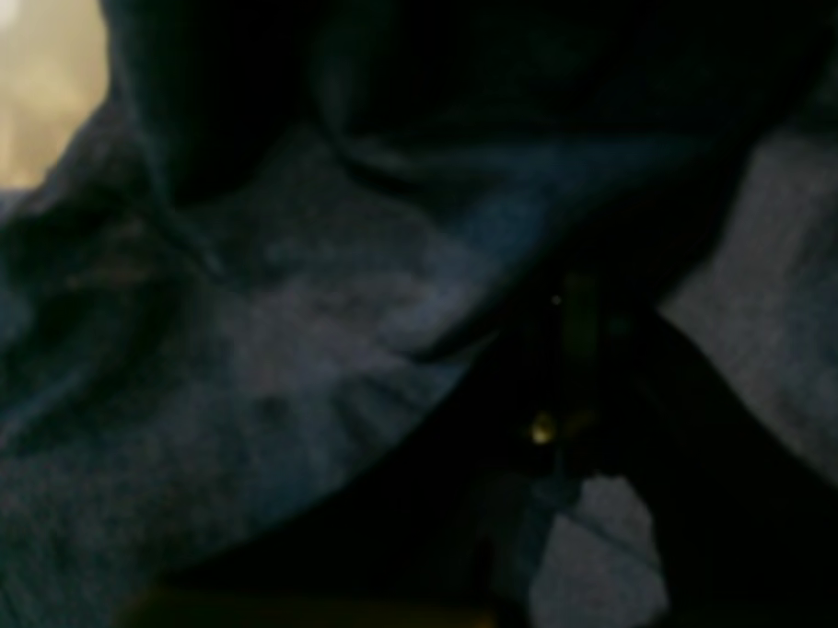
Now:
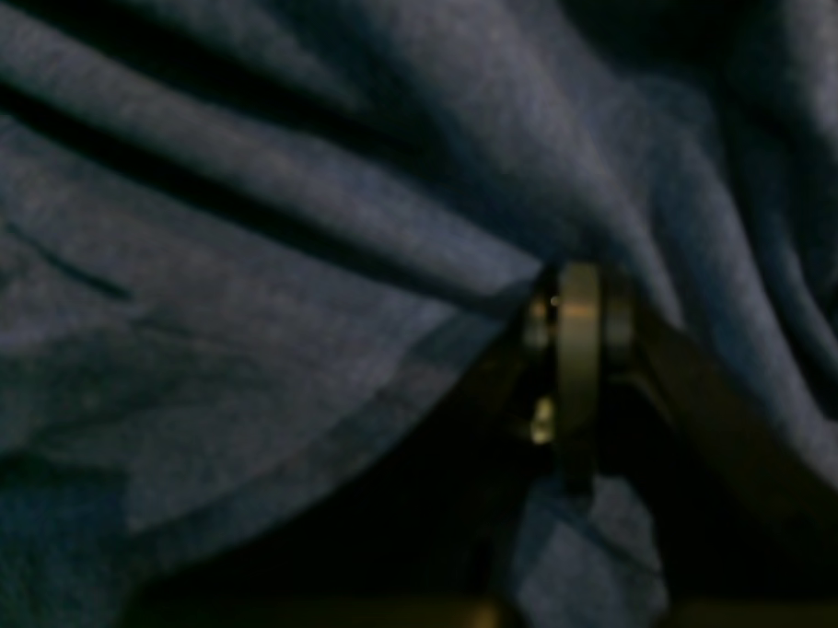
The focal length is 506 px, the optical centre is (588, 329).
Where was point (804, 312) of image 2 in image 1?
out of view
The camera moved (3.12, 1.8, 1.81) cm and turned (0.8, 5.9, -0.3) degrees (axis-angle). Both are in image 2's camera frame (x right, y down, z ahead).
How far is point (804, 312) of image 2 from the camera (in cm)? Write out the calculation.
Same point in image 1: out of view, so can't triangulate
Depth by eye ≈ 12.4 cm
